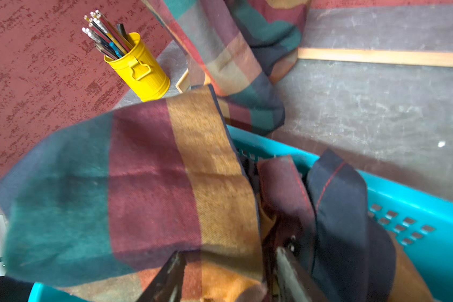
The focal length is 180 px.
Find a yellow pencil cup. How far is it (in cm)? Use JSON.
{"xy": [136, 67], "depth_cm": 38.9}
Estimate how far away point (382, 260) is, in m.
0.113
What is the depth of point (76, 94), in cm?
50.4
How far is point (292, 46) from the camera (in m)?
0.324
